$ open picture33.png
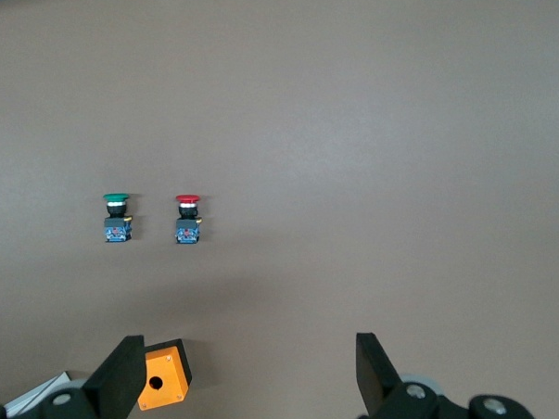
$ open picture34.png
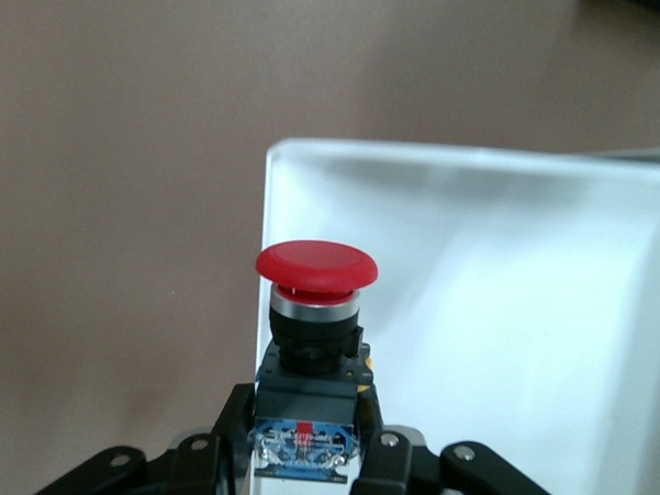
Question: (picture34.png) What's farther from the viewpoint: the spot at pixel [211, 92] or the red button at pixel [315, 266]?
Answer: the spot at pixel [211, 92]

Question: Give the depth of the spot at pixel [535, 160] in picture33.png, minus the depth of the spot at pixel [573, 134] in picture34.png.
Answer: 26.6 cm

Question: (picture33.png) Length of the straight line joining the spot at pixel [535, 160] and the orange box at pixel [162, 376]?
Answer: 70.4 cm

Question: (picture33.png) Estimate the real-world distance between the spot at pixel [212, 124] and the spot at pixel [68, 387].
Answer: 52.1 cm

